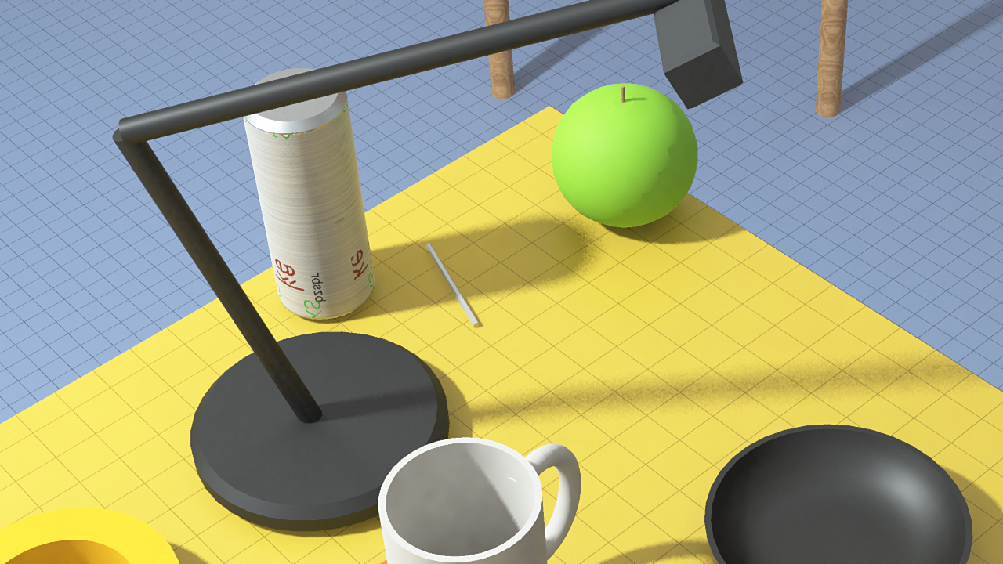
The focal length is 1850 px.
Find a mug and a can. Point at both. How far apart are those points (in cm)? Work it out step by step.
Mug: at (476, 504), depth ≈ 81.6 cm
Can: at (312, 204), depth ≈ 93.9 cm
Difference across the image ≈ 16.2 cm
Depth difference = 93.9 − 81.6 = 12.3 cm
Distance = √(difference across the image² + depth difference²) = √(16.2² + 12.3²) = 20.3 cm
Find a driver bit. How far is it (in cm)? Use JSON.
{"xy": [452, 286], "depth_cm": 100.7}
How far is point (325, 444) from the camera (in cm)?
90.6
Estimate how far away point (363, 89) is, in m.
2.22
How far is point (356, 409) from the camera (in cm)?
92.2
